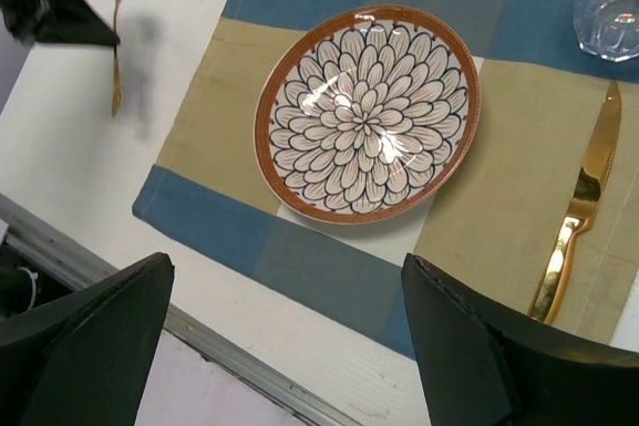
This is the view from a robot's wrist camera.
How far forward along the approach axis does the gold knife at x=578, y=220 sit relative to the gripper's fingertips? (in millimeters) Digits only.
118

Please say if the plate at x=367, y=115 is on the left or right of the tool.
right

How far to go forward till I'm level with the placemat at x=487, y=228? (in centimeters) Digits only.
12.8

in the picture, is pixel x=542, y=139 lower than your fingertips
no

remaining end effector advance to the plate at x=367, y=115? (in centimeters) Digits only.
24.7

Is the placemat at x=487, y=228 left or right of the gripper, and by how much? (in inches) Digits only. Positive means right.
5.9

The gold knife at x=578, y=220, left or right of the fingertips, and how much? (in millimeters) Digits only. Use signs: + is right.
208

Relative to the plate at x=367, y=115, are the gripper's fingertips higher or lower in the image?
lower

